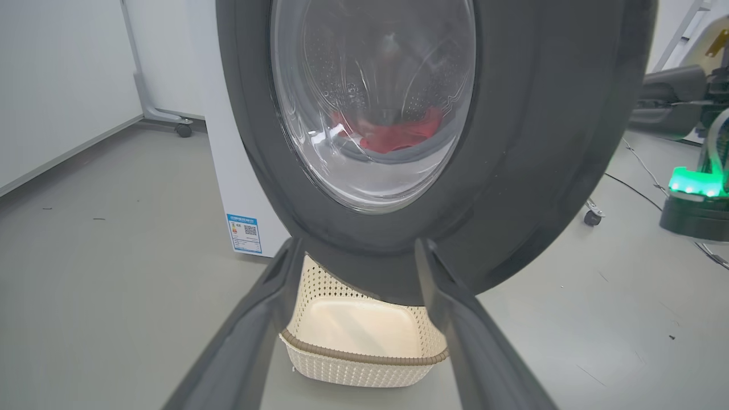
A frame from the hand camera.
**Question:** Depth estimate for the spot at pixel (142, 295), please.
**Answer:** 22.0 in.

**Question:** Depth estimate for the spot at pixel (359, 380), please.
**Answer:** 17.3 in.

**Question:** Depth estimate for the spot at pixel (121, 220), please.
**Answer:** 28.3 in.

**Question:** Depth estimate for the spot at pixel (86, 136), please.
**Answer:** 34.1 in.

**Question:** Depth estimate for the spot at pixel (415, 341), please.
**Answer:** 21.9 in.

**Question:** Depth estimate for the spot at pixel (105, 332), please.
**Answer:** 19.2 in.

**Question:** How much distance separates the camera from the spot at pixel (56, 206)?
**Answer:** 28.3 in.

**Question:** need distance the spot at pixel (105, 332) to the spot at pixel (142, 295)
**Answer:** 3.5 in.

